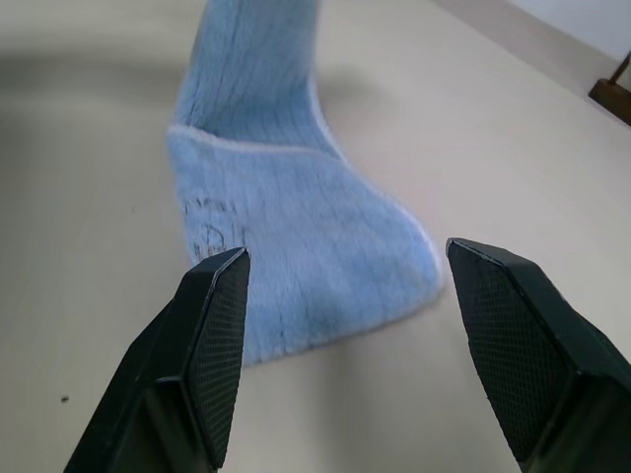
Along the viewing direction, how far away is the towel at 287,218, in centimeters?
21.2
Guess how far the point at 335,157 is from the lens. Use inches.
10.3
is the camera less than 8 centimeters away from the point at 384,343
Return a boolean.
False
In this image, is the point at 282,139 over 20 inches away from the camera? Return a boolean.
False
